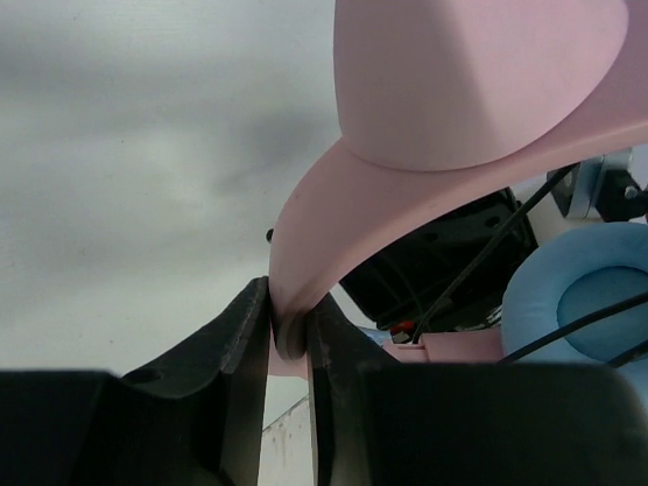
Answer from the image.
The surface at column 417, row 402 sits 1.3in from the camera.
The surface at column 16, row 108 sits 9.6in from the camera.
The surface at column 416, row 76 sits 3.6in from the camera.
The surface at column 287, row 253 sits 4.8in from the camera.
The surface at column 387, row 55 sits 3.8in from the camera.
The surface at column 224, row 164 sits 14.6in from the camera.
